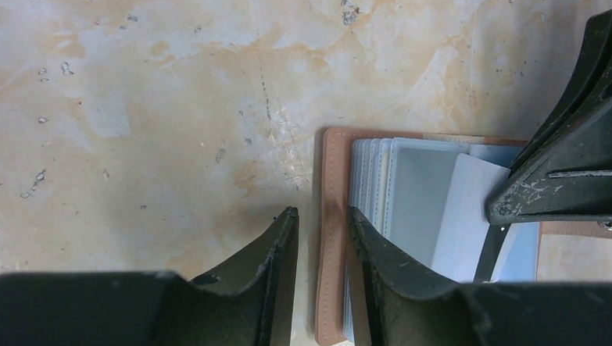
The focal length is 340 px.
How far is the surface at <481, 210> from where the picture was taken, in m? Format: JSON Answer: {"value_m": 0.176}
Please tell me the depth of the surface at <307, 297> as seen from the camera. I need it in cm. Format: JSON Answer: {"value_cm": 16.1}
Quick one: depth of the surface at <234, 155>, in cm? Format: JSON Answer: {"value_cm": 14.2}
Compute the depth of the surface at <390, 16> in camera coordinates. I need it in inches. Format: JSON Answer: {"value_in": 6.4}
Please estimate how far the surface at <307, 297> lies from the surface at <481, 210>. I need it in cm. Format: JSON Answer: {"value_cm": 10.2}
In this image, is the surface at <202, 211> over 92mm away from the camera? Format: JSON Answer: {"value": true}
